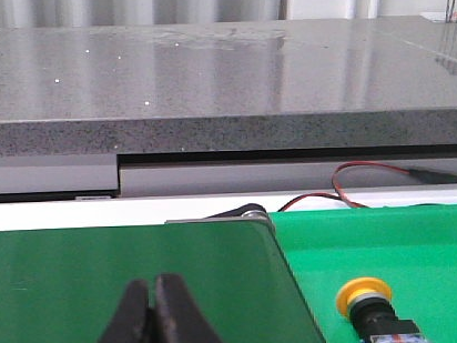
Q1. To tow the button at (385, 334) closer to the centre of the photo, which side of it should the rope be tied to, left or right?
A1. left

Q2. Is the claim 'the button at (385, 334) is not on the left side of the photo' correct?
A2. yes

